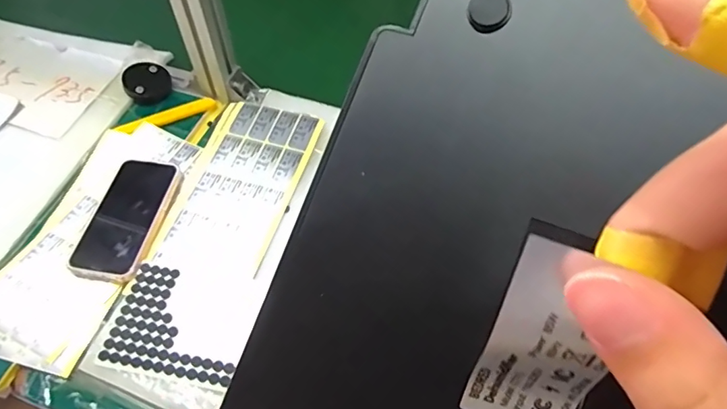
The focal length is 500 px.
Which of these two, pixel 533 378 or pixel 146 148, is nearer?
pixel 533 378

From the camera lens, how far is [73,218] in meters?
0.562

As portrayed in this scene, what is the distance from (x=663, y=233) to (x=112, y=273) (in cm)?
52.9

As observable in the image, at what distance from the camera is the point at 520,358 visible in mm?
108

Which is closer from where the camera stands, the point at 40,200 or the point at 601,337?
the point at 601,337

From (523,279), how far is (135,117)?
65.3cm

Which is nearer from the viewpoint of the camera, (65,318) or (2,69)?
(65,318)

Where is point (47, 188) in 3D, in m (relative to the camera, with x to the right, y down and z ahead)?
(-0.366, -0.018, 0.580)

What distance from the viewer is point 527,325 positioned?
10.2cm

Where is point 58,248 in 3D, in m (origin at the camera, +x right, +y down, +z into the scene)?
(-0.330, 0.048, 0.541)

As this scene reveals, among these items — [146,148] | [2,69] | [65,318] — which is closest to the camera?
[65,318]

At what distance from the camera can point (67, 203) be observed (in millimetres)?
574

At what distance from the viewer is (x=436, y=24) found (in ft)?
0.466

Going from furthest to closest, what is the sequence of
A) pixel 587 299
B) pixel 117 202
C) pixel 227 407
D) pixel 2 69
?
pixel 2 69 > pixel 117 202 > pixel 227 407 > pixel 587 299

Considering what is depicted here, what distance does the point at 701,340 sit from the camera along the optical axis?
0.262 ft

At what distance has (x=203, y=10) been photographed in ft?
1.877

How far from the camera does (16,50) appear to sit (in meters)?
0.709

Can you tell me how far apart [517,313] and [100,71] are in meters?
0.722

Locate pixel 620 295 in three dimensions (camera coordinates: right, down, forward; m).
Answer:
(0.043, 0.015, 0.084)

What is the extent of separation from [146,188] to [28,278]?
14.7 cm

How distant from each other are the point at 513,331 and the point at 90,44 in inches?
31.37

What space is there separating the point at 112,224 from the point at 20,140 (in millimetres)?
194

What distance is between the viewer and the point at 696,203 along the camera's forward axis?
8.5 centimetres
